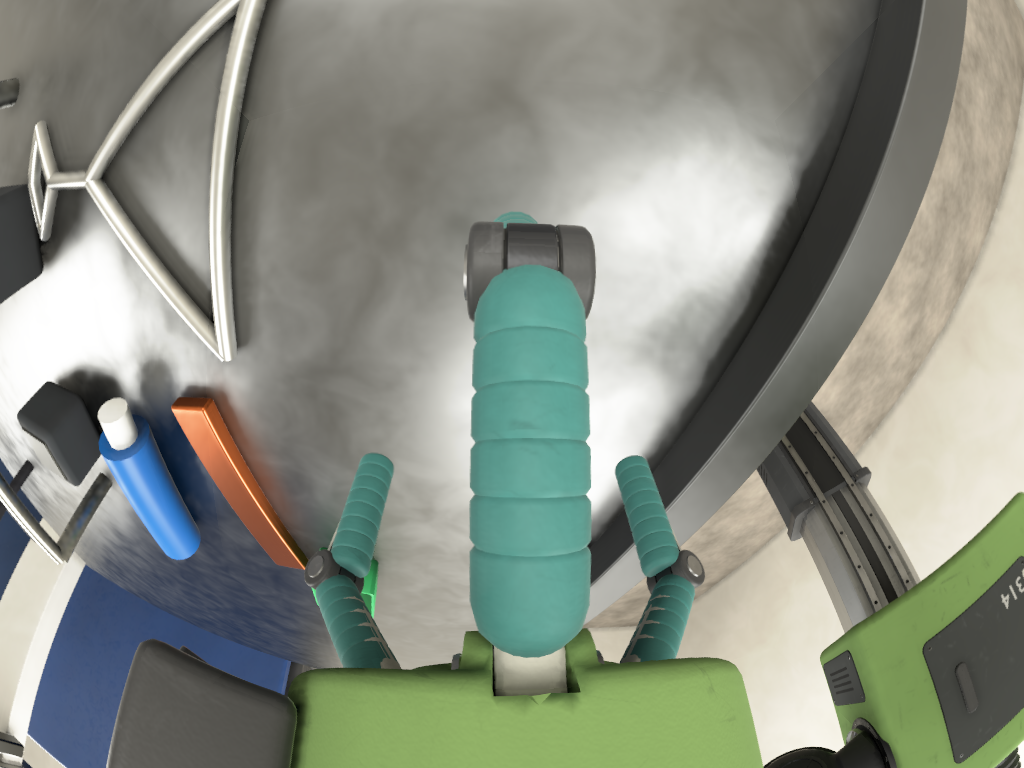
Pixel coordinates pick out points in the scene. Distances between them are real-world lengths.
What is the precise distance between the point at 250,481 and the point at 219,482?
0.131 feet

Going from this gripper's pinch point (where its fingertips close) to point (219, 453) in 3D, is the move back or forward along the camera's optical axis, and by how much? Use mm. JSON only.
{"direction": "forward", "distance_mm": 158}

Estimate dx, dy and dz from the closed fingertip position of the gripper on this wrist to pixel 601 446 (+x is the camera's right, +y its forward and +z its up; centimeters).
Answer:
(7.6, 18.2, -4.4)

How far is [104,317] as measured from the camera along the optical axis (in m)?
0.215

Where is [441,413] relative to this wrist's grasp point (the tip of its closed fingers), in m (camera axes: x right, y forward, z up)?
(-0.051, 0.156, -0.014)

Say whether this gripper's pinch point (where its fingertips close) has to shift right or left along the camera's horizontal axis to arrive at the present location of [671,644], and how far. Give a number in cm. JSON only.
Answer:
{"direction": "right", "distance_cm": 4.3}

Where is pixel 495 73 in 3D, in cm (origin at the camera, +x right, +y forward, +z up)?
(-0.8, 15.5, 16.0)

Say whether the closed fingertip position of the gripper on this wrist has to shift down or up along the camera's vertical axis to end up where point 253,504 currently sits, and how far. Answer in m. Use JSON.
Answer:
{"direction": "down", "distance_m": 0.120}

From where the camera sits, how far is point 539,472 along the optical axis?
3.7 centimetres

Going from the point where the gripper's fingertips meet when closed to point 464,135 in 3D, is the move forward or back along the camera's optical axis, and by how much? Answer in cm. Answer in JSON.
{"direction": "forward", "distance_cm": 4.5}

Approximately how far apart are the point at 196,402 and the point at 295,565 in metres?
0.267

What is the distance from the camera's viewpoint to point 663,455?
1.063ft

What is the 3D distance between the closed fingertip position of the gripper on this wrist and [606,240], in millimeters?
136

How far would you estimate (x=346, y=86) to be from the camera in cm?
15.3

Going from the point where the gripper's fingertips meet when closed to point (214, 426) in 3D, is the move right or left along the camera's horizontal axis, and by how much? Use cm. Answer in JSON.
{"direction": "left", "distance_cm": 26.1}

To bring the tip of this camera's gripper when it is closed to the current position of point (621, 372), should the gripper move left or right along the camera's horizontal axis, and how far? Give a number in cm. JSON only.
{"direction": "right", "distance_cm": 7.9}

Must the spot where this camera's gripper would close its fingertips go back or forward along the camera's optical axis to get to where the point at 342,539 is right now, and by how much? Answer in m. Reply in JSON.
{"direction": "back", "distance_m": 0.022}

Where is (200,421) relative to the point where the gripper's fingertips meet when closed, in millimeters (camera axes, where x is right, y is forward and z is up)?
(-274, 135, -25)

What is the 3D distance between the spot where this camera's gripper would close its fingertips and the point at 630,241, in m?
0.143

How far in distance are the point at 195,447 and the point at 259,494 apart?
8.6cm
